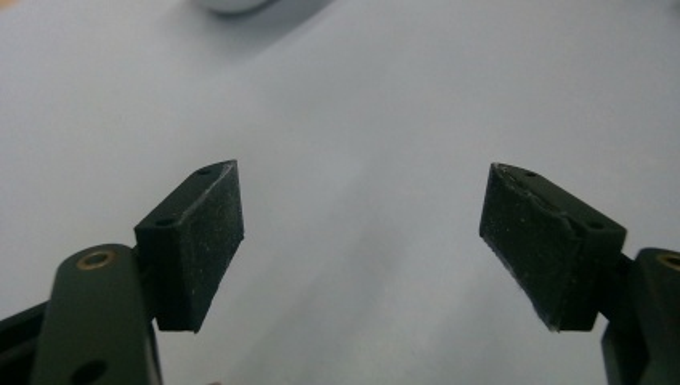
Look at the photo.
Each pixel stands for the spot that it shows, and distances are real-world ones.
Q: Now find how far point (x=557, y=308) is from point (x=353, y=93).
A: roughly 17.7 cm
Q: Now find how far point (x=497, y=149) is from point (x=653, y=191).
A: roughly 8.5 cm
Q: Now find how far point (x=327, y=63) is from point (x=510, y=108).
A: roughly 12.2 cm
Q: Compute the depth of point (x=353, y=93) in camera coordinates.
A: roughly 22.5 cm
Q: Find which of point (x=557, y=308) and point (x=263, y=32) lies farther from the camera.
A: point (x=263, y=32)
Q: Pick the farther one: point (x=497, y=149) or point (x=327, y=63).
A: point (x=327, y=63)
